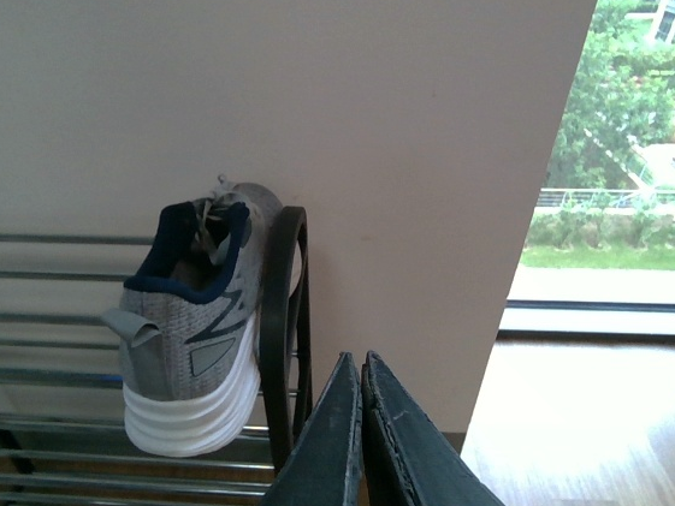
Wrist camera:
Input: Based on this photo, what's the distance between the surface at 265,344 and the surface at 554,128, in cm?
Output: It comes to 33.0 cm.
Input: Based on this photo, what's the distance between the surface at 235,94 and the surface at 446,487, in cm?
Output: It comes to 41.7 cm.
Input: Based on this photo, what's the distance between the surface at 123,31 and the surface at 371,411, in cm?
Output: It comes to 42.7 cm.
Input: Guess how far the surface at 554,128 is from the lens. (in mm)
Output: 447 mm.
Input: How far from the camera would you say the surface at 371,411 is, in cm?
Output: 8.1 cm from the camera.
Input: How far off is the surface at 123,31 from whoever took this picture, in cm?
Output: About 39.9 cm.
